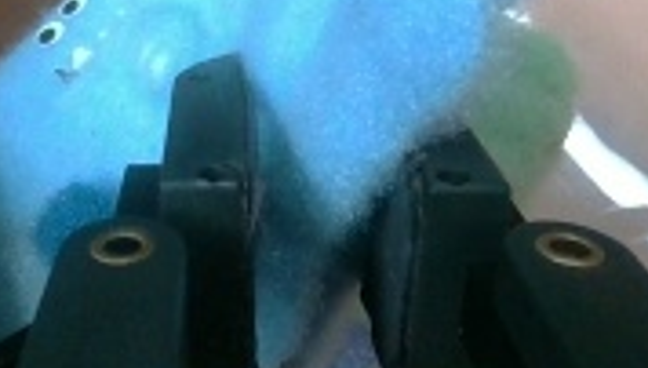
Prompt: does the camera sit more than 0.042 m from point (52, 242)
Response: Yes

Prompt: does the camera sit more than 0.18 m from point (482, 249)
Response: No

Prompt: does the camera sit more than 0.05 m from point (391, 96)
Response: Yes

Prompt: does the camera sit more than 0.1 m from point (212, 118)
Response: No

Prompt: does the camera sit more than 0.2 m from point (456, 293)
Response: No

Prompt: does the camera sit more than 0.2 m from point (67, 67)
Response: No

